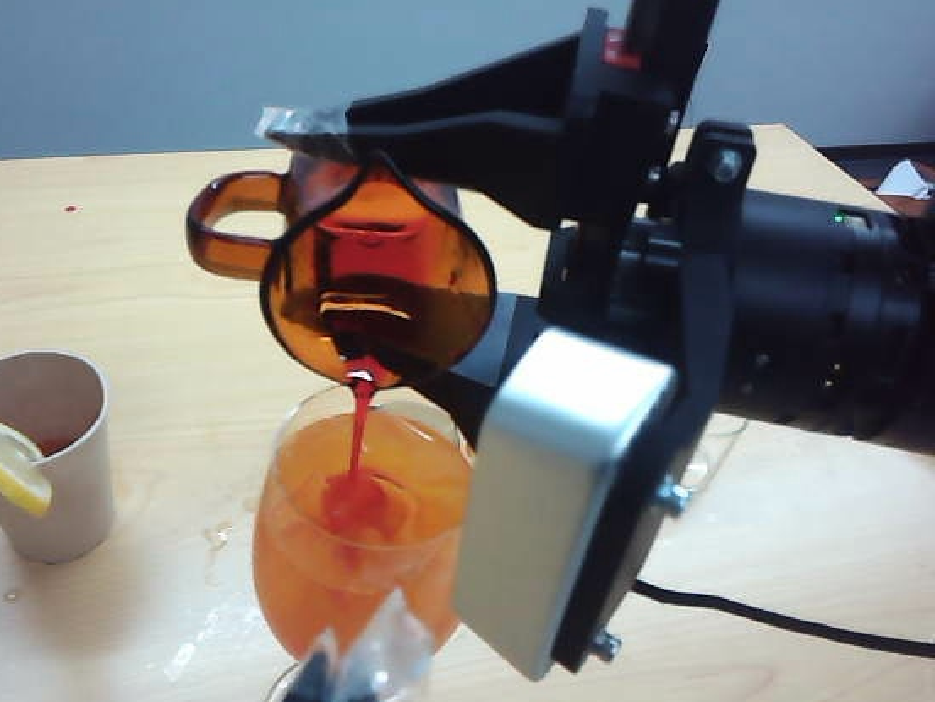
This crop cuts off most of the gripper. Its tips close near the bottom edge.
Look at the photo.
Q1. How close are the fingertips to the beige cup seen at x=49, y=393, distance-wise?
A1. around 35.1 cm

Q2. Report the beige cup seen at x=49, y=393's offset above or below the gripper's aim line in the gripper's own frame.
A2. down: 12.1 cm

